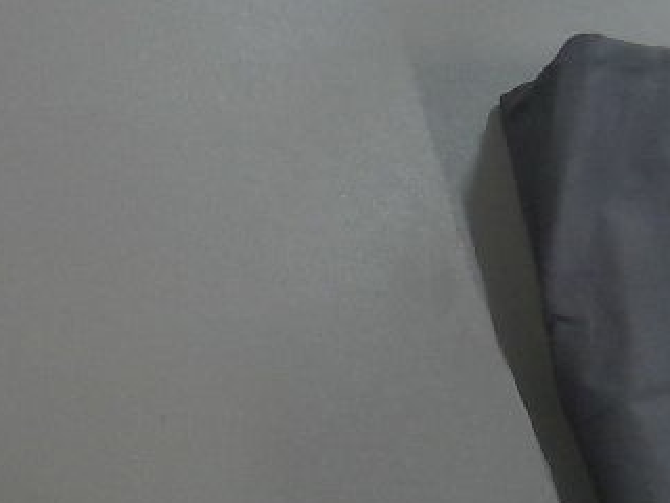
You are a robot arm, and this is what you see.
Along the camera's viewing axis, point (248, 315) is 26.4 cm out.
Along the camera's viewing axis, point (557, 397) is 28.0 cm out.
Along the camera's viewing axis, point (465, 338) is 27.9 cm out.
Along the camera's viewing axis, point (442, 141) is 30.6 cm out.
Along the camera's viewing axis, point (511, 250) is 29.6 cm out.
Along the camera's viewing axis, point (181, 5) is 30.2 cm out.
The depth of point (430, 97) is 31.2 cm.
